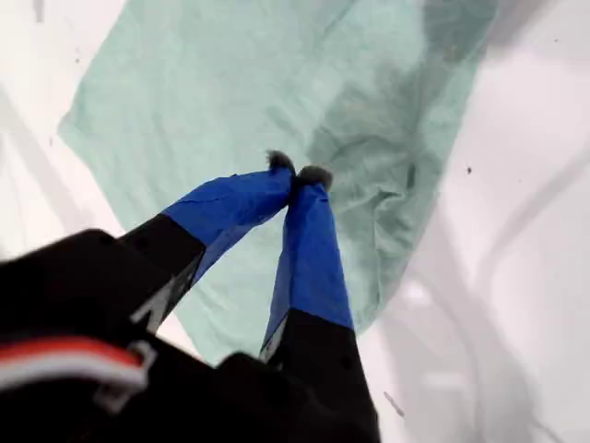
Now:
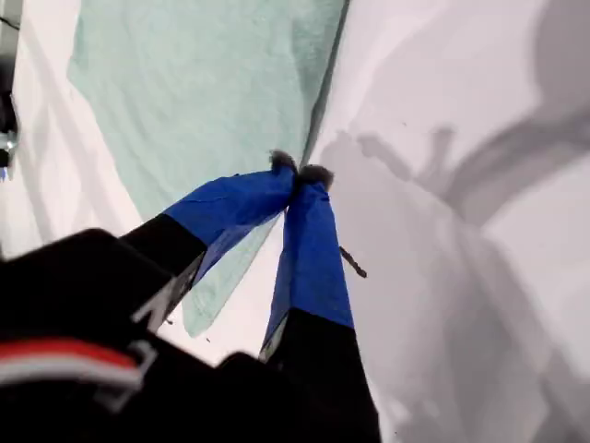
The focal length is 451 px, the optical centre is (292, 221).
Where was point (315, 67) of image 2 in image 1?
[398, 243]
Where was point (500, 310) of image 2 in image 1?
[498, 420]
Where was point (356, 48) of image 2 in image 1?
[430, 239]
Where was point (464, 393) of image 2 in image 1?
out of view
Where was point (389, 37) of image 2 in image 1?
[457, 244]
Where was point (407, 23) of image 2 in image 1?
[471, 242]
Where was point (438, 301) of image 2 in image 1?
[459, 407]
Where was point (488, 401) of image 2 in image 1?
out of view
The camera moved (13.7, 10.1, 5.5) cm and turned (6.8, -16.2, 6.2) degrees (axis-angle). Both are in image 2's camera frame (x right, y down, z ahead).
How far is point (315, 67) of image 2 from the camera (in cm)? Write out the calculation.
Match in image 1: (398, 243)
Lens distortion: small
Without the rotation = (398, 243) rotated by (-6.8, 16.2, -6.2) degrees = (554, 283)
Disparity in x = 554 - 315 = 239 px
Pixels from centre = 554 - 292 = 262 px
Depth = (focal length · move right - pixels from centre · move ahead) / disparity = (451 · 13.7 - 262 · 5.5) / 239 = (6178.7 - 1441) / 239 = 4737.7 / 239 = 19.8 cm
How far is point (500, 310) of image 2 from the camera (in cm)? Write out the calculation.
Match in image 1: (498, 420)
Lens distortion: small
Without the rotation = (498, 420) rotated by (-6.8, 16.2, -6.2) degrees = (736, 502)
Disparity in x = 736 - 500 = 236 px
Pixels from centre = 736 - 292 = 444 px
Depth = (focal length · move right - pixels from centre · move ahead) / disparity = (451 · 13.7 - 444 · 5.5) / 236 = (6178.7 - 2442) / 236 = 3736.7 / 236 = 15.8 cm
